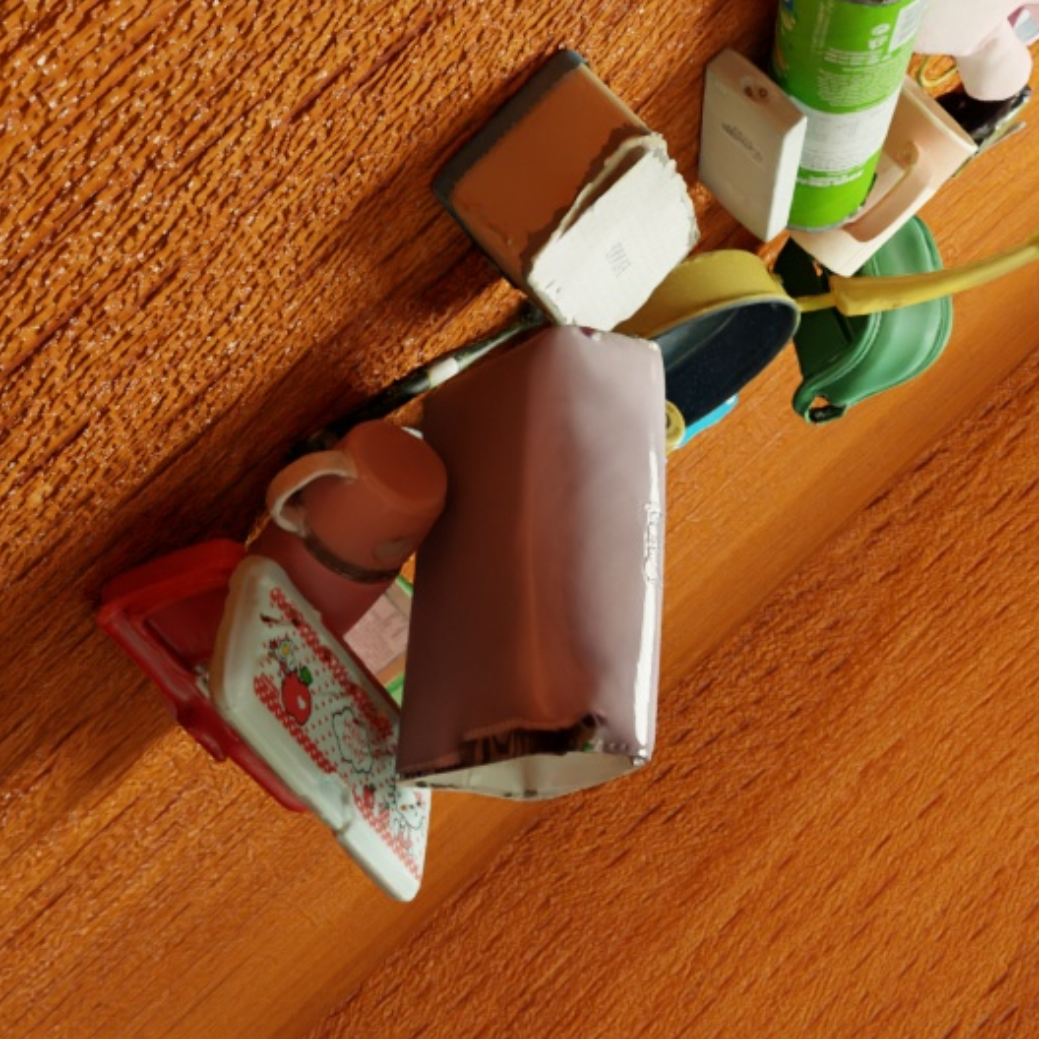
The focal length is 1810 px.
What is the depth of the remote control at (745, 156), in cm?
92.5
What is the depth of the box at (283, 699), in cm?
83.9
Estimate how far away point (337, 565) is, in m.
0.847
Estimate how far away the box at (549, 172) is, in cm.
80.1
